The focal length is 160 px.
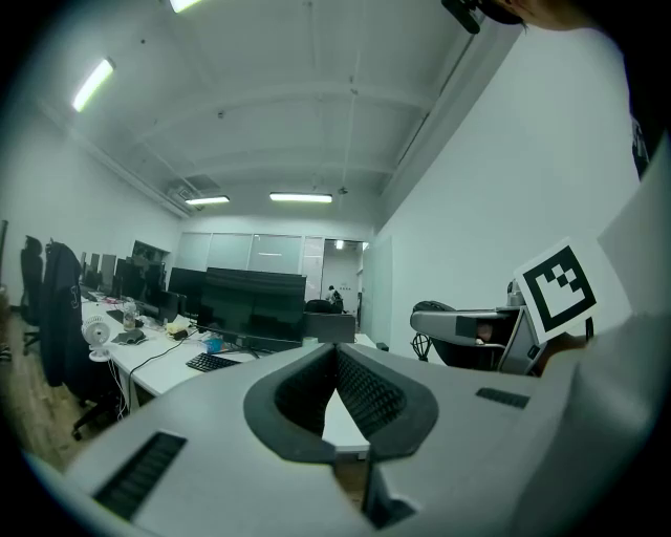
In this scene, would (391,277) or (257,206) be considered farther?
(257,206)

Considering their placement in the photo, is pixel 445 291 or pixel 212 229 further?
pixel 212 229

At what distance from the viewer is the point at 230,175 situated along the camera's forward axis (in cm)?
345.1

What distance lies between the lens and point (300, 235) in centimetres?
396.2

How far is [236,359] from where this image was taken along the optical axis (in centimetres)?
75.5

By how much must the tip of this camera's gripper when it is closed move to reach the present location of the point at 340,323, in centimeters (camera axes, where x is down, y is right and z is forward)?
(30.0, 1.8, 86.3)

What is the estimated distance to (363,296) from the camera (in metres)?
3.584

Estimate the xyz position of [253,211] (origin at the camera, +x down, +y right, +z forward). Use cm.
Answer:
(-158.3, -231.3, 399.0)

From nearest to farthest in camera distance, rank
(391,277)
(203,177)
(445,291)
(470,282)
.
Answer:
(470,282)
(445,291)
(391,277)
(203,177)

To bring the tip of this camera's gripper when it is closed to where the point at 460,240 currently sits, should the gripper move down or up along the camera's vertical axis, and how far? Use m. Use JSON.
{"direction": "up", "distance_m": 0.321}

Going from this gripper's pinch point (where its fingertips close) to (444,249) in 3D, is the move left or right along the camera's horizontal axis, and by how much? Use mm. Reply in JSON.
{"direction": "right", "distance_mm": 1187}

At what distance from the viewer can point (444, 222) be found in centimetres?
155.6

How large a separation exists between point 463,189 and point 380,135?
228.0 cm

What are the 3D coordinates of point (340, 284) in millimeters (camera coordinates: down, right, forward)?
(439, 105, 4102)

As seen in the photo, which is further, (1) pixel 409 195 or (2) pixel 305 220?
(2) pixel 305 220

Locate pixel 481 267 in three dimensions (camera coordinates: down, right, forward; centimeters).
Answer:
(0.0, 122.6, 105.9)

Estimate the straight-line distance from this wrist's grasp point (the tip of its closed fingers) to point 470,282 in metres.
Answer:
1.601

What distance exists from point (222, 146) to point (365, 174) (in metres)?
3.400

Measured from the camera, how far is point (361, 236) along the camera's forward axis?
13.399ft

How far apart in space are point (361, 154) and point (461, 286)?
333.4 centimetres

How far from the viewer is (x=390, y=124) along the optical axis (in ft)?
7.331

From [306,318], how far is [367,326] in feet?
8.759

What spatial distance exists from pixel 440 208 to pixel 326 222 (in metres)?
2.926

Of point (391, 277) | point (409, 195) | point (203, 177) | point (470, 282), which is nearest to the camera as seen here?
point (470, 282)

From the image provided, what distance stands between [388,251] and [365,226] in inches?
54.94

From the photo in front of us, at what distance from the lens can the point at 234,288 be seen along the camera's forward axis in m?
0.883

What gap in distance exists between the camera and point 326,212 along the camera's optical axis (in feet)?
13.529
